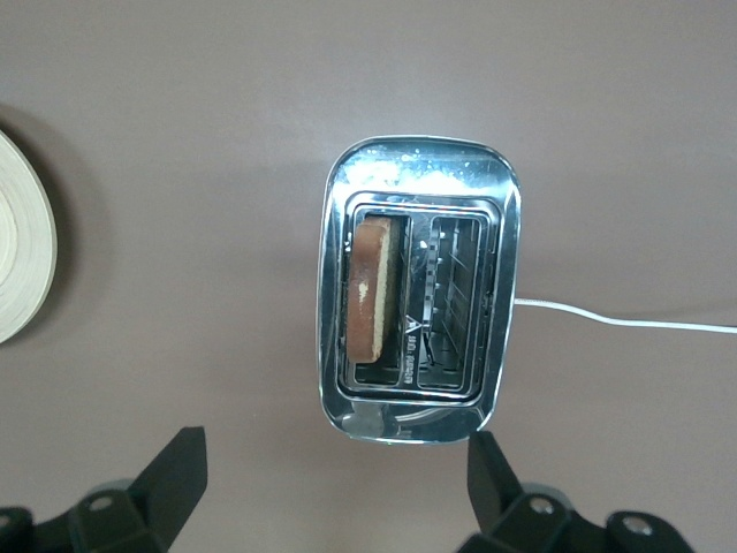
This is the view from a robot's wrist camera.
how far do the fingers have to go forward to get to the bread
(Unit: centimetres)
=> 14
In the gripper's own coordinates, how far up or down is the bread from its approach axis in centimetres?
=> up: 6
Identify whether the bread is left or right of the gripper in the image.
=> right
